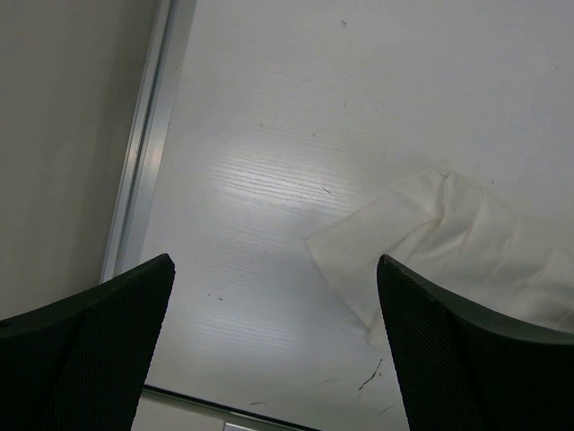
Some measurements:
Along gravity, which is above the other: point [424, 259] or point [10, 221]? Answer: Of point [424, 259] and point [10, 221], point [10, 221] is higher.
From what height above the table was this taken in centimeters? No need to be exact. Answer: The lens's height over the table is 36 cm.
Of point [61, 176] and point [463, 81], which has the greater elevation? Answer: Of point [61, 176] and point [463, 81], point [61, 176] is higher.
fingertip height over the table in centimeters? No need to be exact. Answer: The fingertips are 21 cm off the table.
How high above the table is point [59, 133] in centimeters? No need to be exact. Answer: Relative to the table, the height of point [59, 133] is 6 cm.
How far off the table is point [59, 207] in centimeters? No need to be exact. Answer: Relative to the table, the height of point [59, 207] is 4 cm.
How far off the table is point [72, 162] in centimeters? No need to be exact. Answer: Point [72, 162] is 4 cm above the table.
